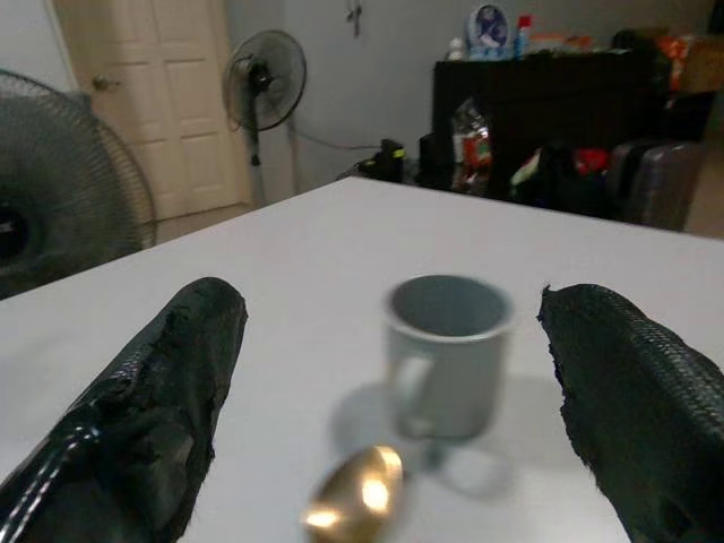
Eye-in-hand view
Does the mug at 442,351 fit in 0.1 m of space side to side? Write 1 for yes and 0 for no.

1

What is the depth value of the mug at 442,351? Reply in plain English.

0.262 m or so.

How much length does the mug at 442,351 have? Reply in plain English.

Estimated 0.108 m.

